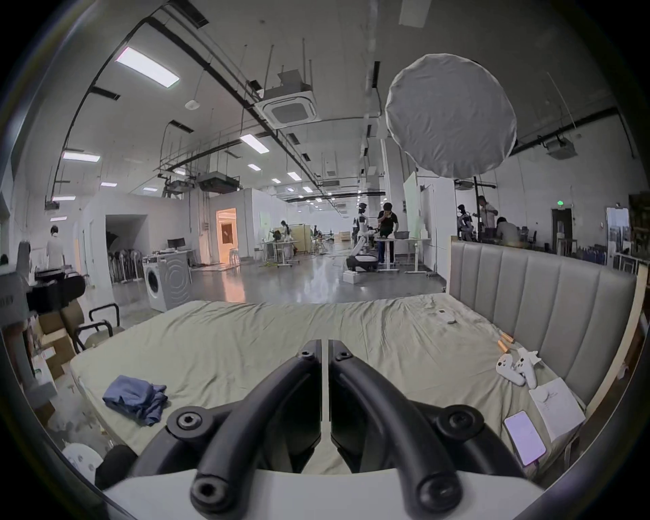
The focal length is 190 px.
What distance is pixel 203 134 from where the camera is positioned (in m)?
5.22

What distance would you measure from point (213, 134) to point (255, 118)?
3.67 meters

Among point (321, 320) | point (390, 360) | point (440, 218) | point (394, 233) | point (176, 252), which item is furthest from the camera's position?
point (394, 233)

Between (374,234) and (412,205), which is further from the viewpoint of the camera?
(374,234)

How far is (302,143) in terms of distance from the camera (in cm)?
719.7

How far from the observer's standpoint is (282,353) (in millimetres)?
667

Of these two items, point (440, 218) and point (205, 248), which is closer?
point (440, 218)

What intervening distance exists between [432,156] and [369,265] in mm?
3215

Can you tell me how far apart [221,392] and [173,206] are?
336.78 inches

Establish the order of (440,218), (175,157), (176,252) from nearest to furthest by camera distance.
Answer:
(176,252) → (440,218) → (175,157)

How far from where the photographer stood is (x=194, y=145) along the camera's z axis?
5.67 m

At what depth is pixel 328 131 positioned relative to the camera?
21.058 feet

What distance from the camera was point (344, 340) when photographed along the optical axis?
0.74 meters

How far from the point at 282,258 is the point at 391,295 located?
4.38m

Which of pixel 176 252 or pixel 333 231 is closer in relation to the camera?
pixel 176 252

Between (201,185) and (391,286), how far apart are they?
24.048ft

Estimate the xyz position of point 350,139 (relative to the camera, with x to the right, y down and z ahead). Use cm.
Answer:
(105.6, -497.6, 689.2)

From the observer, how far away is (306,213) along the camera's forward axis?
783.6 centimetres

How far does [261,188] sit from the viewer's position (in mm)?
7899

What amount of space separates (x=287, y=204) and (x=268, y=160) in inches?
81.87

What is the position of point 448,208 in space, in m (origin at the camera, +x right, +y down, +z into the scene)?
(1.878, -0.796, 2.478)

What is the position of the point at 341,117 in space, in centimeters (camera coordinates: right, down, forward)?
(58.5, -507.6, 561.2)

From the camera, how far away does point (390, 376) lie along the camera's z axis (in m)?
0.50
